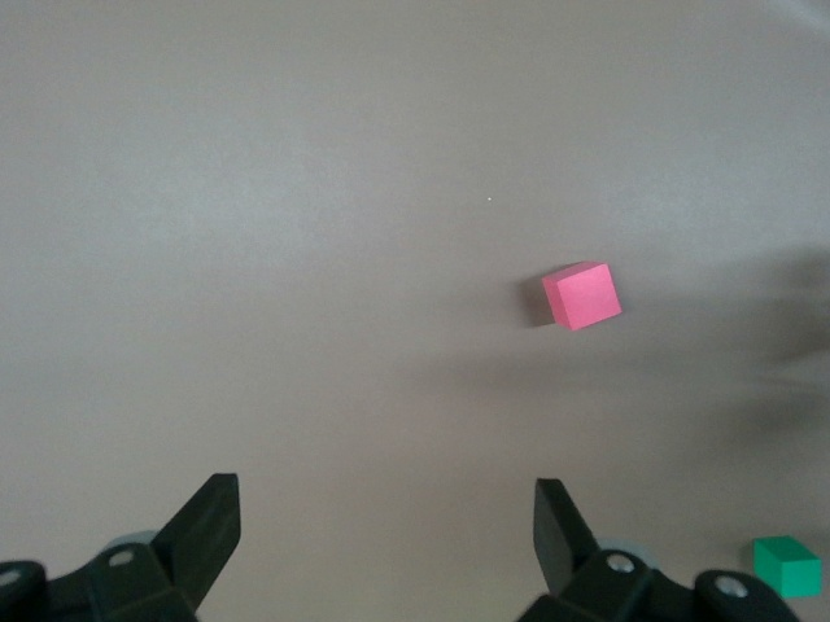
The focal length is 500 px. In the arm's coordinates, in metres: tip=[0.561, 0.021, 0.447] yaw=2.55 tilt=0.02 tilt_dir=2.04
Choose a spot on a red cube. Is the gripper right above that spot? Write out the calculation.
Red cube: at (580, 297)
Spot straight below the gripper: (403, 330)
Gap right in the picture ≈ 0.197 m
Gap up in the picture ≈ 0.040 m
Picture right, in the arm's axes = (cos(yaw), sin(yaw)) = (cos(2.55), sin(2.55)) = (-0.830, 0.558)
Picture up, in the arm's axes = (-sin(yaw), cos(yaw)) = (-0.558, -0.830)
Move = gap right · picture right + gap up · picture up = 0.197 · (-0.830, 0.558) + 0.040 · (-0.558, -0.830) = (-0.186, 0.077) m
Goal = tip + move = (0.561, 0.021) + (-0.186, 0.077) = (0.375, 0.098) m
Length of the move = √((-0.186)² + 0.077²) = 0.201 m
Lined up (within 0.02 m)? 0.201 ≥ 0.02, so no
